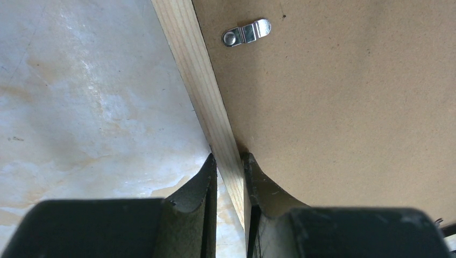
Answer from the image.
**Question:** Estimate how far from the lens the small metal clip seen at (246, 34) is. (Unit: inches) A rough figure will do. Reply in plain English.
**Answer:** The distance between the lens and the small metal clip seen at (246, 34) is 4 inches.

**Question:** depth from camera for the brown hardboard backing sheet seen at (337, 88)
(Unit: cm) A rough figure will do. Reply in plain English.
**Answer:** The brown hardboard backing sheet seen at (337, 88) sits 14 centimetres from the camera.

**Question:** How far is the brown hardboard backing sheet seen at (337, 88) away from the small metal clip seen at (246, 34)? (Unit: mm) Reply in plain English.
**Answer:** The distance from the brown hardboard backing sheet seen at (337, 88) to the small metal clip seen at (246, 34) is 68 millimetres.

